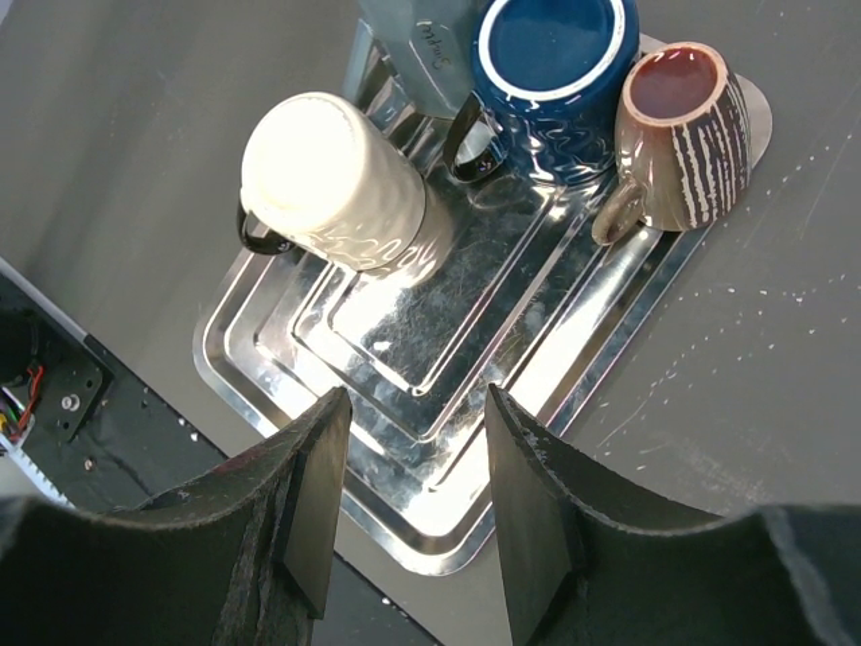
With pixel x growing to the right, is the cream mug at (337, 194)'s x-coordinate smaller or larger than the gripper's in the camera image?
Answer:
smaller
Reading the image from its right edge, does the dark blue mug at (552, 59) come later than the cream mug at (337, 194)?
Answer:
no
